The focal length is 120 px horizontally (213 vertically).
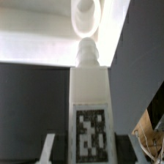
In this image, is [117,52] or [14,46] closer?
[14,46]

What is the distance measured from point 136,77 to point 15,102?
0.820ft

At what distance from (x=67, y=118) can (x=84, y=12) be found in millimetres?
180

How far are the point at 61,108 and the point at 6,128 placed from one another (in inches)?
5.43

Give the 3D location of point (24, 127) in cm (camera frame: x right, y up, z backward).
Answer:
(-14.2, -6.3, -28.2)

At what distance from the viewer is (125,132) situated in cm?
35.7

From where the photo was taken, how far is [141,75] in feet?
0.792

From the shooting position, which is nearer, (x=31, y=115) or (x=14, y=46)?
(x=14, y=46)

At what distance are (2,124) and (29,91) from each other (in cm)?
10.3

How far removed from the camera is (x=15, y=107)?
0.802 ft

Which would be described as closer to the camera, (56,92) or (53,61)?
(53,61)

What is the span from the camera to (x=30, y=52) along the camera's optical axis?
14.8 centimetres

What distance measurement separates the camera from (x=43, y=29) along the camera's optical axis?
13.7 centimetres

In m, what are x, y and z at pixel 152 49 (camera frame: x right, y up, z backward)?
(0.126, 0.032, -0.211)

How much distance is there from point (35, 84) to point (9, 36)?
0.091 metres

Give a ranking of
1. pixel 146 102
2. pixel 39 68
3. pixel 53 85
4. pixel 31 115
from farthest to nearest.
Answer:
pixel 146 102
pixel 31 115
pixel 53 85
pixel 39 68

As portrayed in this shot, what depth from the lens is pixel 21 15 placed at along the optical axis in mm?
138

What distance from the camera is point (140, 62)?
0.223m

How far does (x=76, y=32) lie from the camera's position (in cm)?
14.1

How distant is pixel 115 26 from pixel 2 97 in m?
0.220

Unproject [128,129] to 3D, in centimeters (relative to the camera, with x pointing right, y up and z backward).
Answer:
(13.7, -8.3, -35.1)

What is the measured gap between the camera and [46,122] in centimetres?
28.4

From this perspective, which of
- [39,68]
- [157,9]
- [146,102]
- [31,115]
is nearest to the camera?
[157,9]
